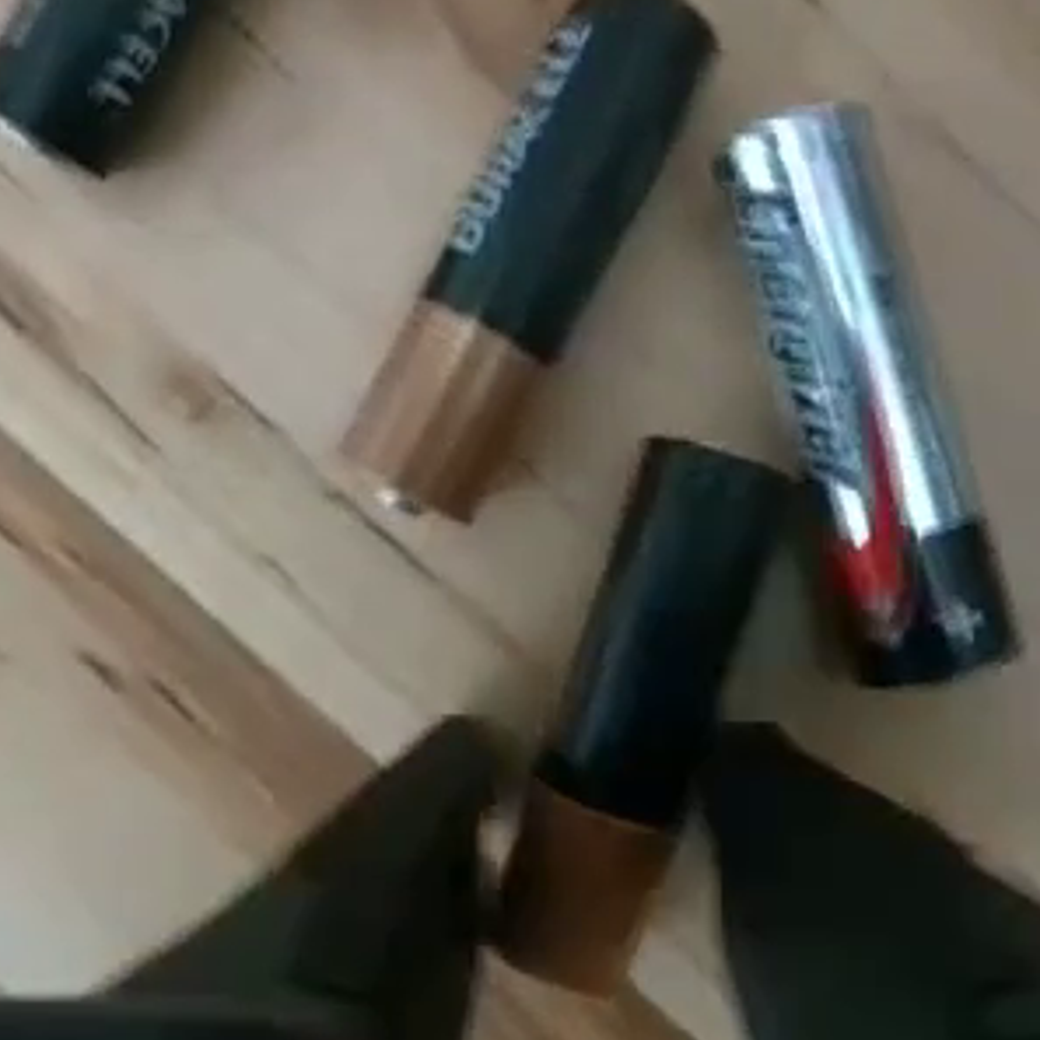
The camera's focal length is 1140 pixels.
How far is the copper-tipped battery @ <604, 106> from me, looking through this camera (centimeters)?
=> About 8.0 centimeters from the camera.
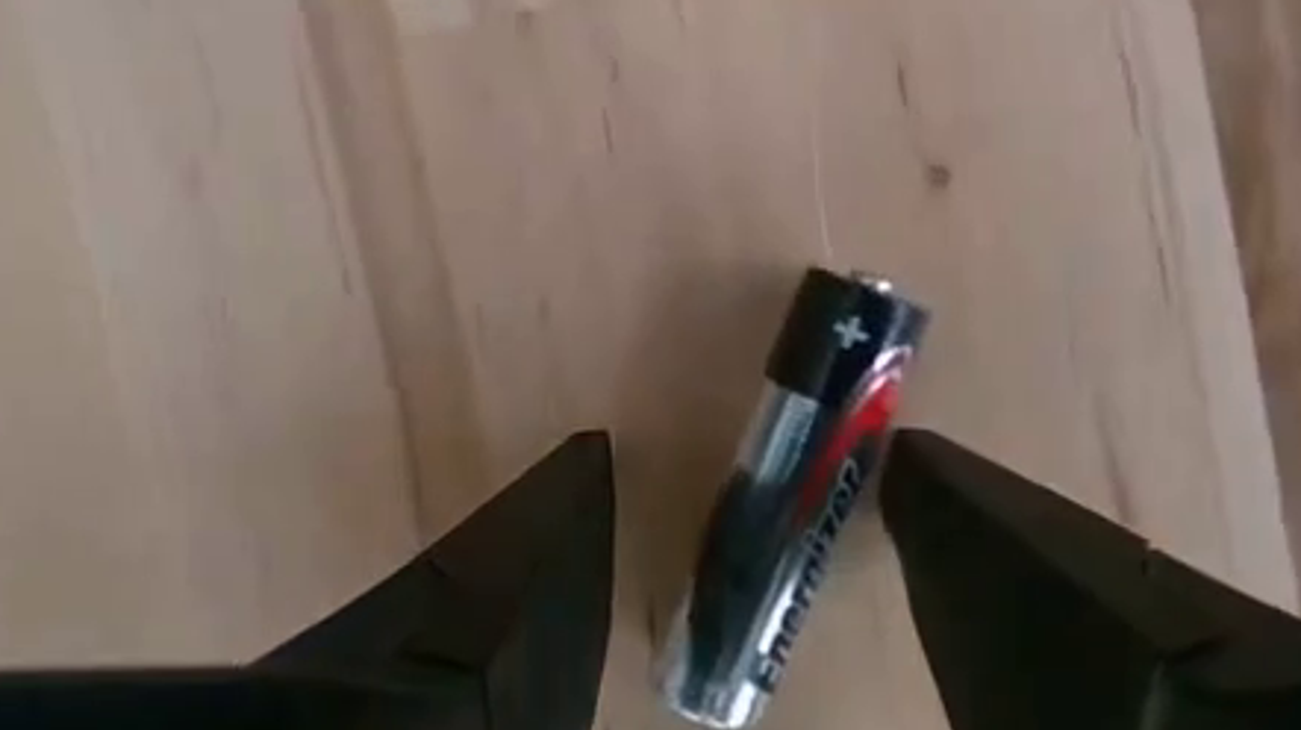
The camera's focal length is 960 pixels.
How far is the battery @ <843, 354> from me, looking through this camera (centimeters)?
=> About 8.9 centimeters from the camera.
